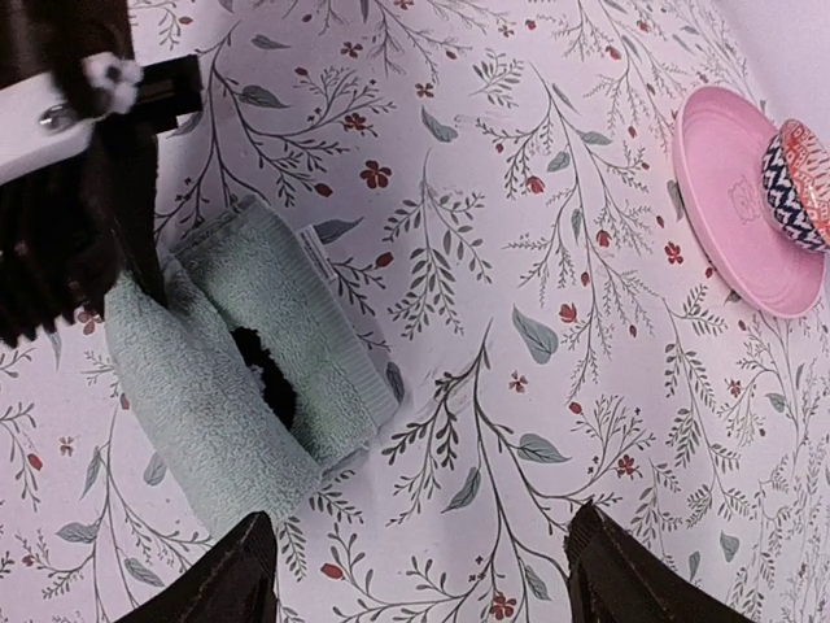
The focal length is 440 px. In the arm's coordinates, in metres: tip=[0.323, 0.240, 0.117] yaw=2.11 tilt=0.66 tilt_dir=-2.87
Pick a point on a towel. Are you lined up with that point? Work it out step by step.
Towel: pixel (247, 260)
Spot straight below the gripper: (373, 463)
Offset right in the picture ~ -0.060 m
Offset up in the picture ~ 0.093 m
Picture right, in the arm's axes = (cos(yaw), sin(yaw)) = (cos(2.11), sin(2.11)) = (-0.513, 0.858)
Picture up, in the arm's axes = (-sin(yaw), cos(yaw)) = (-0.858, -0.513)
Move = offset right * picture right + offset up * picture up = -0.060 * (-0.513, 0.858) + 0.093 * (-0.858, -0.513) = (-0.049, -0.099) m
Goal = tip + move = (0.323, 0.240) + (-0.049, -0.099) = (0.274, 0.141) m
Distance to move = sqrt((-0.049)**2 + (-0.099)**2) = 0.110 m
Lined up (within 0.02 m)? 0.110 >= 0.02, so no
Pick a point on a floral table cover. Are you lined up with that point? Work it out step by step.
Floral table cover: pixel (471, 149)
Spot straight below the gripper: (373, 463)
Offset right in the picture ~ 0.056 m
Offset up in the picture ~ 0.169 m
Picture right, in the arm's axes = (cos(yaw), sin(yaw)) = (cos(2.11), sin(2.11)) = (-0.513, 0.858)
Picture up, in the arm's axes = (-sin(yaw), cos(yaw)) = (-0.858, -0.513)
Move = offset right * picture right + offset up * picture up = 0.056 * (-0.513, 0.858) + 0.169 * (-0.858, -0.513) = (-0.174, -0.039) m
Goal = tip + move = (0.323, 0.240) + (-0.174, -0.039) = (0.149, 0.201) m
Distance to move = sqrt((-0.174)**2 + (-0.039)**2) = 0.178 m
Lined up (within 0.02 m)? 0.178 >= 0.02, so no
